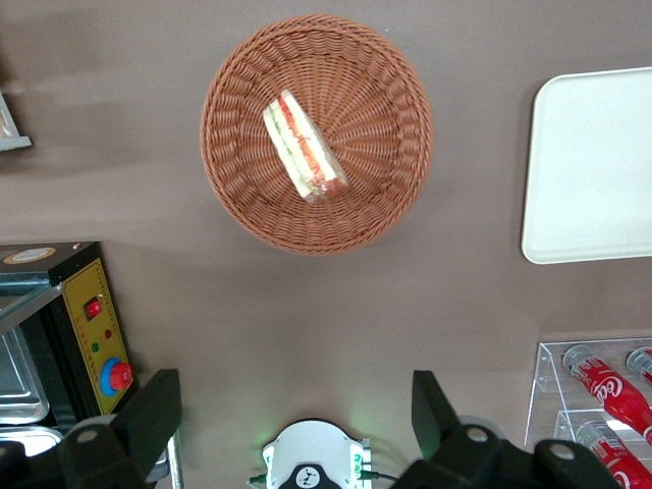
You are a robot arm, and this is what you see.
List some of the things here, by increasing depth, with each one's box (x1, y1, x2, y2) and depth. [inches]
wrapped sandwich: [263, 90, 348, 203], 17.5 in
brown wicker basket: [201, 15, 433, 255], 20.4 in
red cola bottle: [563, 344, 652, 444], 21.3 in
white tray: [522, 68, 652, 264], 22.2 in
red cola bottle: [576, 421, 652, 489], 22.4 in
clear plastic bin: [525, 338, 652, 470], 27.6 in

